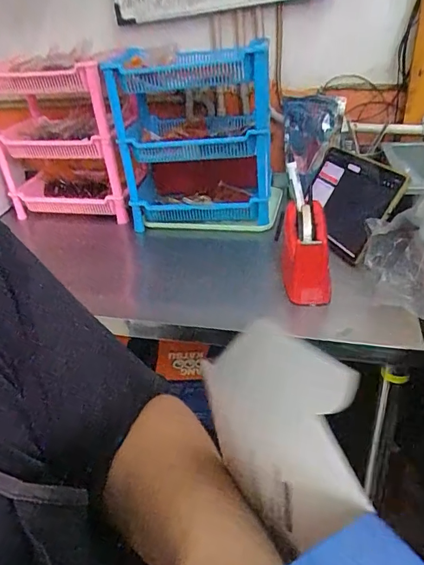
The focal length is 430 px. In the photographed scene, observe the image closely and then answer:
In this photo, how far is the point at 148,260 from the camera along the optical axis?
103.1cm

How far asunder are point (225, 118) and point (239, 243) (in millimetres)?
316

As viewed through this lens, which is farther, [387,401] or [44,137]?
[44,137]

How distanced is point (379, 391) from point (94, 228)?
0.744 meters

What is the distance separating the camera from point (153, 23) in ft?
3.317

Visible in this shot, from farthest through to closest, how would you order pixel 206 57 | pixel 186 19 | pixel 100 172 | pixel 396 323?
pixel 100 172
pixel 186 19
pixel 206 57
pixel 396 323

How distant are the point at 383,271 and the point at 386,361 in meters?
0.212

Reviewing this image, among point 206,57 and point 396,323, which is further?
point 206,57

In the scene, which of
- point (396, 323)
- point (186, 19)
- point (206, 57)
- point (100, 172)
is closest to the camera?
point (396, 323)

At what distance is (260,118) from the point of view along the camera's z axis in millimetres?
1042

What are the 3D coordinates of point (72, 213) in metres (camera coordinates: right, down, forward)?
(-0.343, -0.170, 1.067)

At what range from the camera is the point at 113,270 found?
1.079 meters

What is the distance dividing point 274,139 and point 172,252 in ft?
1.359

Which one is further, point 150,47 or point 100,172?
point 100,172

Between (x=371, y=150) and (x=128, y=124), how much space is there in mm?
552

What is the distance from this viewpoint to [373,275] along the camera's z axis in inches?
30.38

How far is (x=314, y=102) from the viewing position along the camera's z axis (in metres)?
0.938

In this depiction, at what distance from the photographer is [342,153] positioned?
0.915 metres

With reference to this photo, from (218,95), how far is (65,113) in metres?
0.382

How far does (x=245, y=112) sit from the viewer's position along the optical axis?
3.453 feet

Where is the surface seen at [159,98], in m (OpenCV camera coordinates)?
(-0.124, -0.438, 1.033)

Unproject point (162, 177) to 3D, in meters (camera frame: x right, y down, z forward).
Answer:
(-0.129, -0.273, 1.125)

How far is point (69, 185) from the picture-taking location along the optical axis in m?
1.157
